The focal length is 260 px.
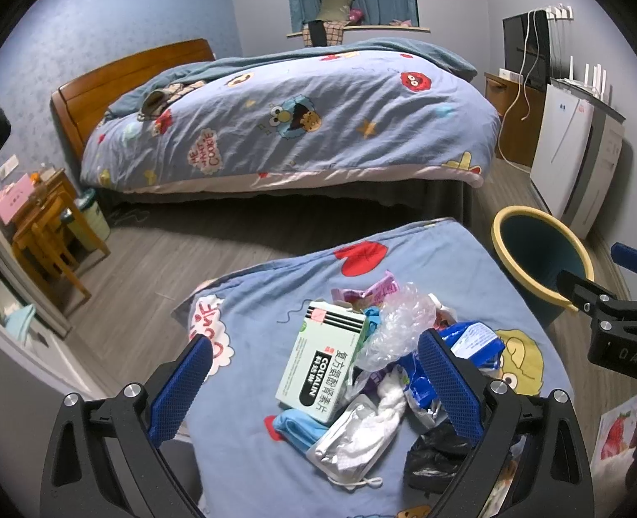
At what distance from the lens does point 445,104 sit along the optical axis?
41.5cm

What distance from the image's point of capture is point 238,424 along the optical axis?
25.6 cm

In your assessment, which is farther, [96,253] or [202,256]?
[96,253]

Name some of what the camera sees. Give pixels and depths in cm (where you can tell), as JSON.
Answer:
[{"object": "foil pouch", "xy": [357, 434], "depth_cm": 22.0}, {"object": "pale green medicine box", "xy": [320, 358], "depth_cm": 27.0}, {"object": "blue cartoon-print cover", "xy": [274, 287], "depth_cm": 39.2}, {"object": "blue wrapper", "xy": [470, 342], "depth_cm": 24.9}, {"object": "bed", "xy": [291, 113], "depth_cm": 59.3}, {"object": "black bag", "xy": [436, 454]}]

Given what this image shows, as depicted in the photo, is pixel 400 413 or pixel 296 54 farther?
pixel 296 54

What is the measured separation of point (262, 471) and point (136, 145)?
122.5 centimetres

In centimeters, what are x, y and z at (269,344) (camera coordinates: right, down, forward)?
(-6.7, 11.8, 33.8)

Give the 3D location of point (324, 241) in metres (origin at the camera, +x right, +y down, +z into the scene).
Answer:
(0.020, -0.055, 0.816)

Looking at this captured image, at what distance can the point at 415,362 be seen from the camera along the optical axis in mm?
245

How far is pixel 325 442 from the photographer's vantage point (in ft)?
0.688

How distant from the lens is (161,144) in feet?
2.562

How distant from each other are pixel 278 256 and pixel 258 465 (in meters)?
0.630

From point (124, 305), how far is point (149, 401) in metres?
0.943

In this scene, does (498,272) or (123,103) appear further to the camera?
(123,103)

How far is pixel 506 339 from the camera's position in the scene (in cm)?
28.3

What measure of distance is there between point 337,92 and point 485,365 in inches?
24.72

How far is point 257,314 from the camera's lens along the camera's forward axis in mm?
373

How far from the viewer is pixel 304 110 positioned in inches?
22.82
